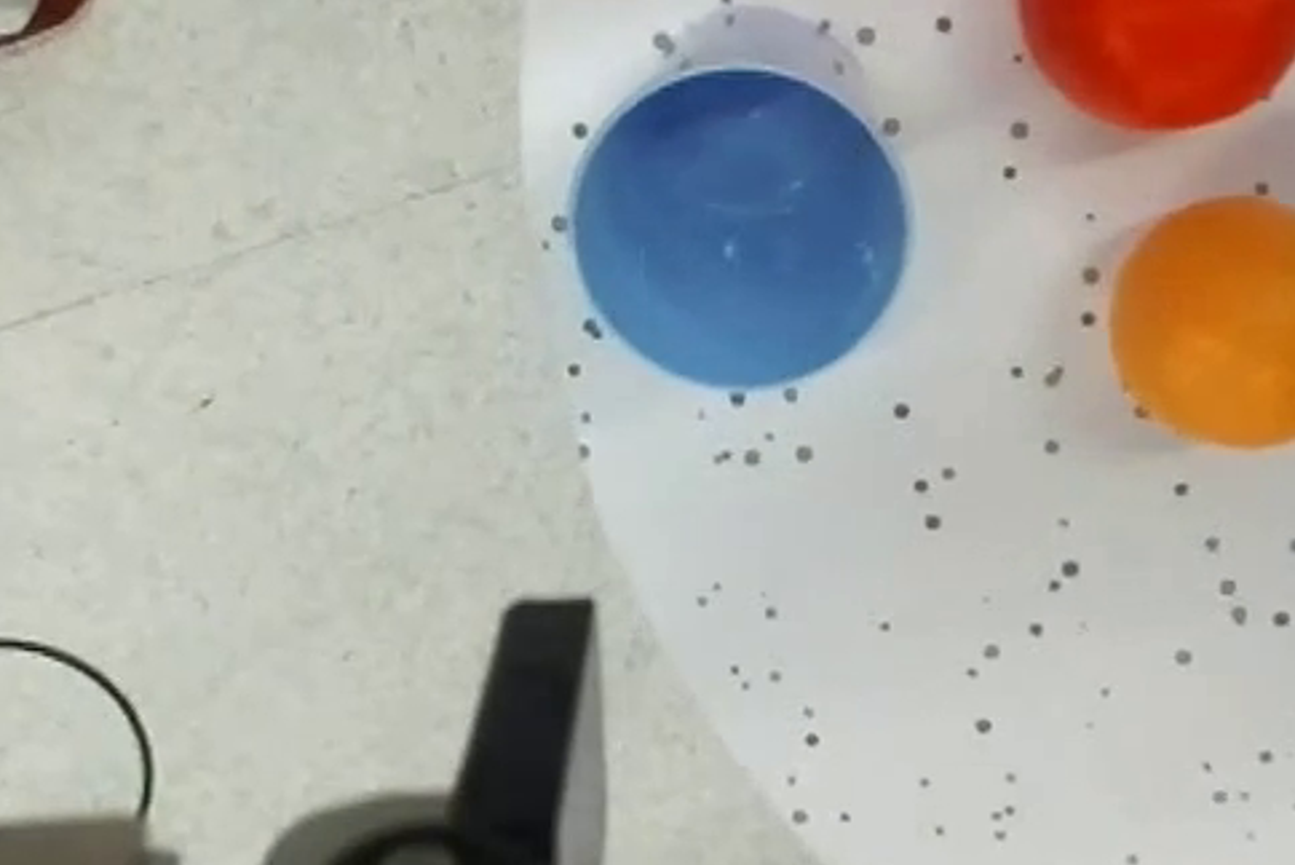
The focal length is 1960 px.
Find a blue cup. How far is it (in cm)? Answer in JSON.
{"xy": [742, 188], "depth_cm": 26.9}
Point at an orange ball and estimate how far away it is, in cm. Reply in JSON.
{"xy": [1242, 295], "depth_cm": 31.2}
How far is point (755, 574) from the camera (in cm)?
36.7
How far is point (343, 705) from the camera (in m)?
1.013
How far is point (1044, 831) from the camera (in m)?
0.384
